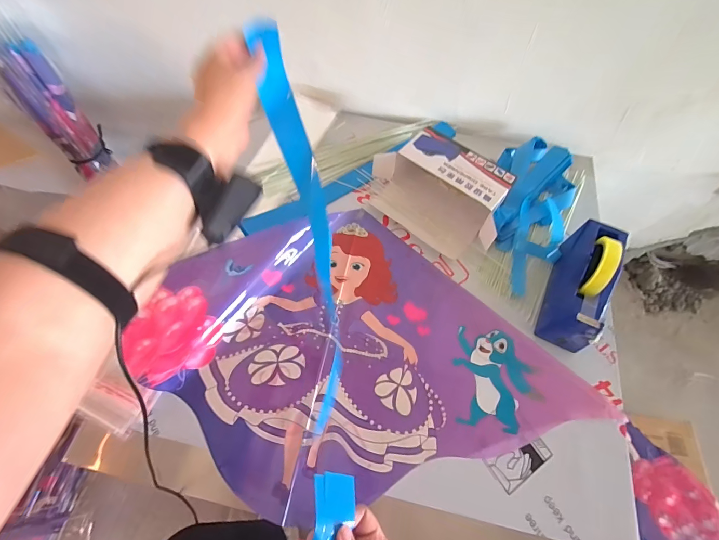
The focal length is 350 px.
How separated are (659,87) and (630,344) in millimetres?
672

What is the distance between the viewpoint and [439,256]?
2.143 ft

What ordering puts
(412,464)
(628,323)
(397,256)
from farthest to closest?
(628,323) > (397,256) > (412,464)

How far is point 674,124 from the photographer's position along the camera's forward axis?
0.710 meters

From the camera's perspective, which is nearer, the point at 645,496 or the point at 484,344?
the point at 484,344

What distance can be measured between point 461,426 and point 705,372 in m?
0.959

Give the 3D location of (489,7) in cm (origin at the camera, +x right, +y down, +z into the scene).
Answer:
(24.9, -50.2, 66.5)

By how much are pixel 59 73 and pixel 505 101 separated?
1.019m

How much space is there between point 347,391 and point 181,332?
0.894 feet

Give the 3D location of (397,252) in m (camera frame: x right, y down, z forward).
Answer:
(0.072, -0.034, 0.655)

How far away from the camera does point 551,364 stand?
0.554 m

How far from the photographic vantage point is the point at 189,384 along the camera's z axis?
0.534m

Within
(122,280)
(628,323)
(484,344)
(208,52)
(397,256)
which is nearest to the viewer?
(122,280)

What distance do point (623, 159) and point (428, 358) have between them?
0.660 meters

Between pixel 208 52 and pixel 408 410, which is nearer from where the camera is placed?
pixel 208 52

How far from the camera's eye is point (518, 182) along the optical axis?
2.376 feet

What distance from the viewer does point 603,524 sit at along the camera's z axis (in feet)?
1.542

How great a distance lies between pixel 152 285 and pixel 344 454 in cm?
36.1

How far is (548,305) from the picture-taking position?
574mm

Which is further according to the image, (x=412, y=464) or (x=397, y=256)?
(x=397, y=256)

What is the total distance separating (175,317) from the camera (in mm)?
560

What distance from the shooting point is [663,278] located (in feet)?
3.656

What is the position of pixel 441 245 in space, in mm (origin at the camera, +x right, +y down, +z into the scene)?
(156, -47, 660)
